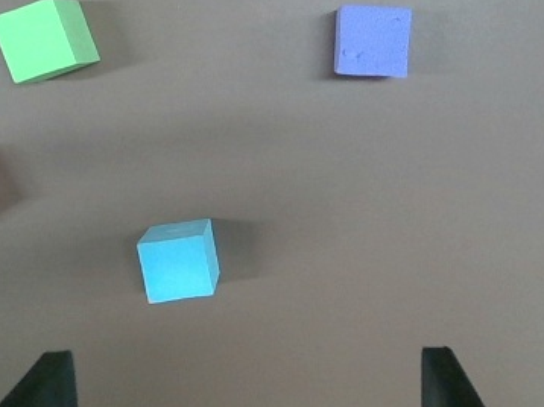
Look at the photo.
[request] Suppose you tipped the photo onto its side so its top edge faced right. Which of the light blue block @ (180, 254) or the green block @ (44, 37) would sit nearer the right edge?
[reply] the green block
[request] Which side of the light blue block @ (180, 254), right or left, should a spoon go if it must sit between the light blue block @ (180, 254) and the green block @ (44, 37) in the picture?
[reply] left
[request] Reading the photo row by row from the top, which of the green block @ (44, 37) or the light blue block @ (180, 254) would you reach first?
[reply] the green block
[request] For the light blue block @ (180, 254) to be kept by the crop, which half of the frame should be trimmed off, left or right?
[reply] right
